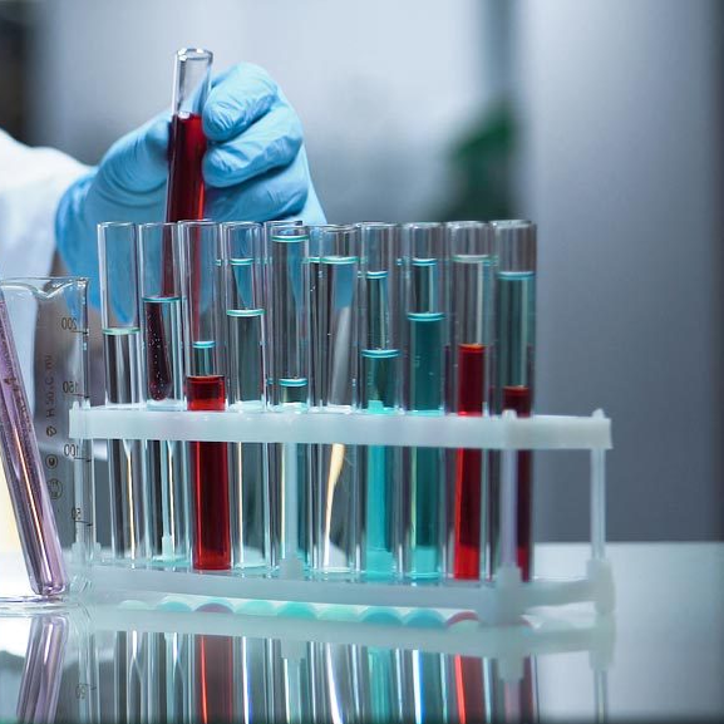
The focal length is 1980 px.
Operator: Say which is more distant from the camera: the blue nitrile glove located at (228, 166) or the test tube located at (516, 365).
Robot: The blue nitrile glove is further away.
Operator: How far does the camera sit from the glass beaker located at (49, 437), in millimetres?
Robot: 829mm, roughly.
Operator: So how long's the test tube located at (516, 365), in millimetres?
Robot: I make the test tube located at (516, 365) about 139mm.
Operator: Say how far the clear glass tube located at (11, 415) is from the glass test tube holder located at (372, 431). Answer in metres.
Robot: roughly 0.151m
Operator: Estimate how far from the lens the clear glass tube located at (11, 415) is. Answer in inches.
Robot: The depth is 32.2in.
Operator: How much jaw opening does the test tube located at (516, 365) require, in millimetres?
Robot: Close to 15mm.
